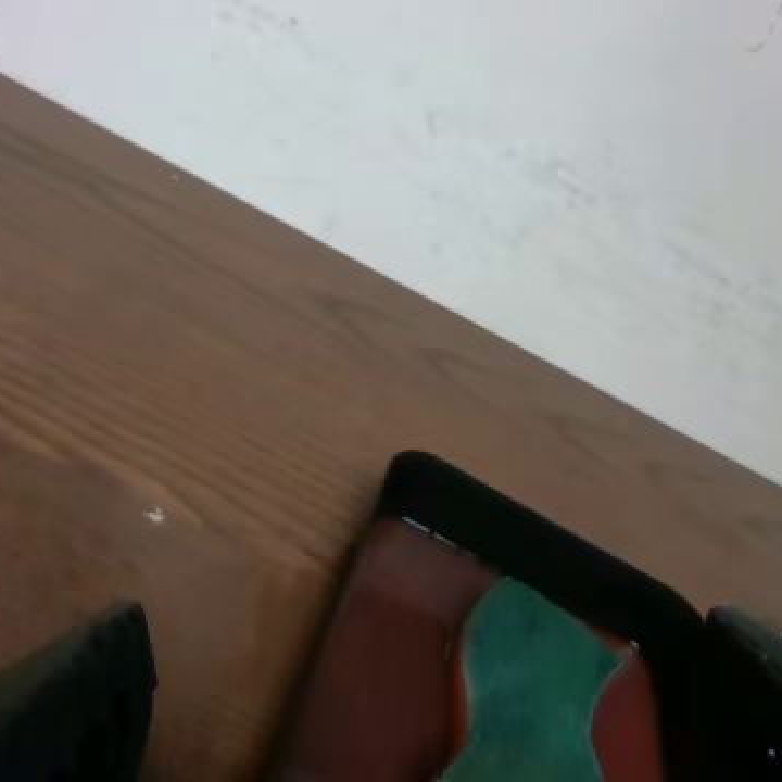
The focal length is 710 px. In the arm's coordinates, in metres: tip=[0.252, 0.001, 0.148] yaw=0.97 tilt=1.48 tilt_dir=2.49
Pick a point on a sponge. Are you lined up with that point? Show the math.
Sponge: at (539, 674)
Where the gripper would land if it went straight down: below the picture
Gap right in the picture ≈ 0.127 m
Gap up in the picture ≈ 0.122 m
Picture right, in the arm's axes = (cos(yaw), sin(yaw)) = (cos(0.97), sin(0.97)) = (0.565, 0.825)
Picture up, in the arm's axes = (-sin(yaw), cos(yaw)) = (-0.825, 0.565)
Move = gap right × picture right + gap up × picture up = 0.127 × (0.565, 0.825) + 0.122 × (-0.825, 0.565) = (-0.029, 0.174) m
New position = tip + move = (0.252, 0.001) + (-0.029, 0.174) = (0.223, 0.175) m
Length of the move = √((-0.029)² + 0.174²) = 0.176 m
Lined up (within 0.02 m)? 0.176 ≥ 0.02, so no
